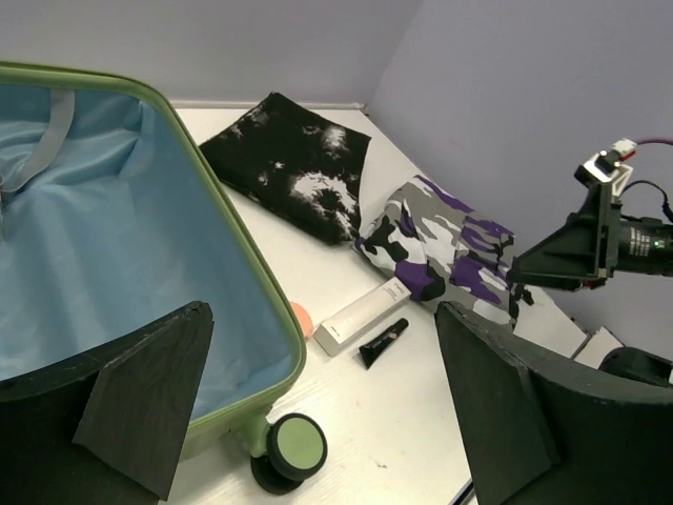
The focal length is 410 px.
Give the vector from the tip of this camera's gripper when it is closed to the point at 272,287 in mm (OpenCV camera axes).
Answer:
(-53, 10, 217)

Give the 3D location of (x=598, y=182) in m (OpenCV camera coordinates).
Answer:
(0.278, -0.081, 0.436)

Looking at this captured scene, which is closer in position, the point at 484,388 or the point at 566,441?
the point at 566,441

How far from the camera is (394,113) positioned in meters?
1.005

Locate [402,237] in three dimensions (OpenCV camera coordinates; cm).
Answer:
(9.6, -3.2, 62.9)

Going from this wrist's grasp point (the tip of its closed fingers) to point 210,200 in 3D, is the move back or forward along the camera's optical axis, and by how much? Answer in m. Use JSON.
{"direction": "forward", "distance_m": 0.274}

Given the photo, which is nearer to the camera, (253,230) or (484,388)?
(484,388)

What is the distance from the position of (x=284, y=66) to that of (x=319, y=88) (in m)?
0.123

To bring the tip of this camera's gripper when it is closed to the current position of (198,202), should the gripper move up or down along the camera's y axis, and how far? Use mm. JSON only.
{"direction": "up", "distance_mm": 76}

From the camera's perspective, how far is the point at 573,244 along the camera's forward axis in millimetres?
431

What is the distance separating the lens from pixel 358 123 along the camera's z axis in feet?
3.111

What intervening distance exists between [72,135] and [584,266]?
1.946 feet

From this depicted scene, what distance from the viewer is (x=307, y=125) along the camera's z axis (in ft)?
2.441

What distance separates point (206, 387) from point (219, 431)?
0.081 metres

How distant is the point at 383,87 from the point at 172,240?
2.420 ft

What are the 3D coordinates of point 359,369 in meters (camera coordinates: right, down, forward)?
(0.024, 0.134, 0.495)

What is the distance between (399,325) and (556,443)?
490 mm

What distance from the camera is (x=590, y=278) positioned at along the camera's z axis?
429mm

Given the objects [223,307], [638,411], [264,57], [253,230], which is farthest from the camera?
[264,57]

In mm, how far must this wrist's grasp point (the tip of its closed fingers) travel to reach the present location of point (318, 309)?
384

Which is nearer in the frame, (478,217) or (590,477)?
(590,477)

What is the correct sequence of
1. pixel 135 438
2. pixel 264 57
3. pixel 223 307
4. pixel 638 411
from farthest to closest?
pixel 264 57, pixel 223 307, pixel 135 438, pixel 638 411

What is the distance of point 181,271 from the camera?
17.85 inches

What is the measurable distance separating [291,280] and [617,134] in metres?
0.614

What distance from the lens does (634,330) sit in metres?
0.756

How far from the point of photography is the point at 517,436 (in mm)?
82

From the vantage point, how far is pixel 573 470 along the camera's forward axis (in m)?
0.065
